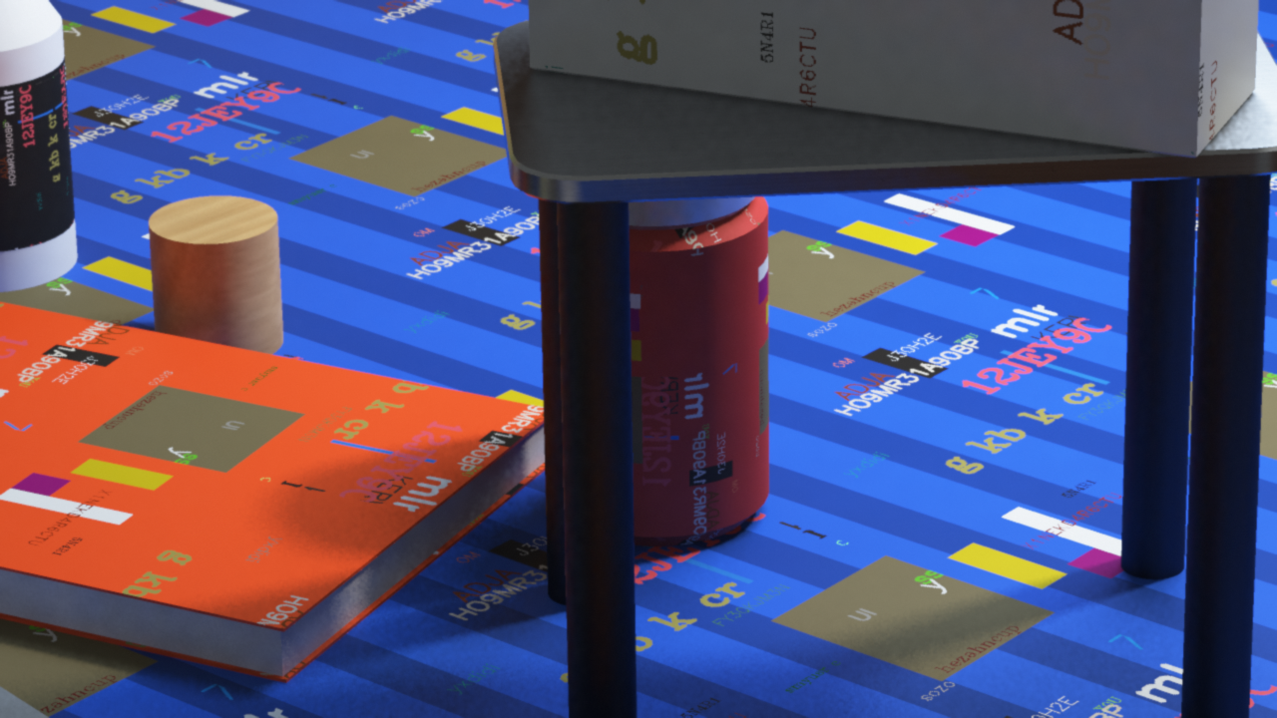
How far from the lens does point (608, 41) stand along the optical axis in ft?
4.441

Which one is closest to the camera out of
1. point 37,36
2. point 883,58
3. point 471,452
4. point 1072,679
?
point 883,58

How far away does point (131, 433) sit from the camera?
5.042 ft

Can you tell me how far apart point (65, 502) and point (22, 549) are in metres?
0.034

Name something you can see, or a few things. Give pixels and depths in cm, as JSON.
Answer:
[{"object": "cylinder", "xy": [217, 272], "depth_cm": 161.3}]

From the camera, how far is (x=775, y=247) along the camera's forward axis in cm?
171.6

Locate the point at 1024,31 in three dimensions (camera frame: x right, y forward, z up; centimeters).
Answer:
(10.3, 130.3, 8.7)

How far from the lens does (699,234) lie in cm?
145.5

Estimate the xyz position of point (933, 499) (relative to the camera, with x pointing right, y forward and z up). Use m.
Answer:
(0.092, 1.525, -0.044)

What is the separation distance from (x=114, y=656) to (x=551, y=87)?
0.223m

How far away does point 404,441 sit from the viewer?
152.8 cm

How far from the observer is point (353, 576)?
144.8 cm

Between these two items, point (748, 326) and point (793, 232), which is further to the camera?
point (793, 232)

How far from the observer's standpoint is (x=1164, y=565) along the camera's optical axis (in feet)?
4.821

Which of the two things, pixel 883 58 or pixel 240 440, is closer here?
pixel 883 58

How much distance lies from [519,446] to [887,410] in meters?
0.130

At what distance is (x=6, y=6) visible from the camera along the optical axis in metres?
1.660

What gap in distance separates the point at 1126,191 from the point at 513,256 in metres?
0.226
